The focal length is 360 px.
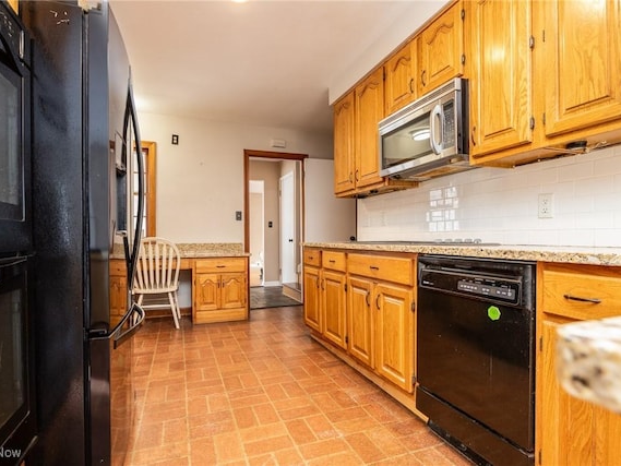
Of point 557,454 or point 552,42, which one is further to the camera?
point 552,42

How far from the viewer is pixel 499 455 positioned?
1.35 metres

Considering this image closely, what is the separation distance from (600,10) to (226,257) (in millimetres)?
3487

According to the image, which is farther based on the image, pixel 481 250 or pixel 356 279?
pixel 356 279

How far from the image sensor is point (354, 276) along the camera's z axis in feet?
8.00

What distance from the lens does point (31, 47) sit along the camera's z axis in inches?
43.2

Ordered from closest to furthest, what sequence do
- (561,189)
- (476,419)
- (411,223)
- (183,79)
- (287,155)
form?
(476,419) < (561,189) < (411,223) < (183,79) < (287,155)

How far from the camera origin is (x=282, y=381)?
7.68ft

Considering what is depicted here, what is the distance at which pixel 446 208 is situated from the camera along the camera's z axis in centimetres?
244

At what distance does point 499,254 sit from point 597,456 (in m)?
0.67

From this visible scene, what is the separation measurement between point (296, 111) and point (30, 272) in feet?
11.8

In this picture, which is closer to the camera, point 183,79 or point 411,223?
point 411,223

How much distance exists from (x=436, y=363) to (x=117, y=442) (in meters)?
1.36

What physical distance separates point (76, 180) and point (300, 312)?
11.7ft

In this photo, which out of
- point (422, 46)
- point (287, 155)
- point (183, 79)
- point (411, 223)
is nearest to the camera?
point (422, 46)

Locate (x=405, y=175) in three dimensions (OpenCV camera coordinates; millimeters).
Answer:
(675, -411, 2534)

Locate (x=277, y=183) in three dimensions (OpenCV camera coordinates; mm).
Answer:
(-630, -949, 6890)

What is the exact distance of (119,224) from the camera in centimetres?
138

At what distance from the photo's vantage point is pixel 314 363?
2.65 m

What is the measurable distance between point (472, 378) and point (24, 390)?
1.57 meters

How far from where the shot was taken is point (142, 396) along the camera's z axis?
2.13 m

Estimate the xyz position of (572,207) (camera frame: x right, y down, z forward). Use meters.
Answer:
(1.24, -0.12, 1.69)

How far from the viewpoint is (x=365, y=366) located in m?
2.32
